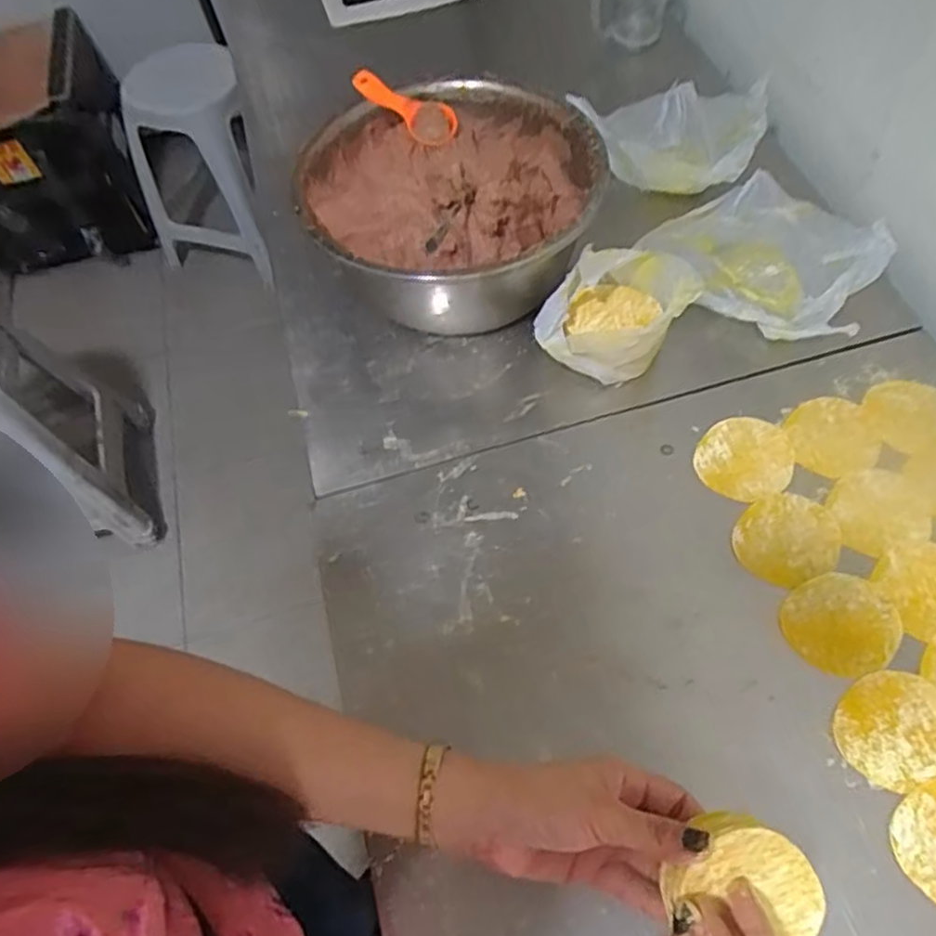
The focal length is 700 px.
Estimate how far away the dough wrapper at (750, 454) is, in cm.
61.4
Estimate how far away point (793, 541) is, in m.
0.574
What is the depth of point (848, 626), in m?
0.536
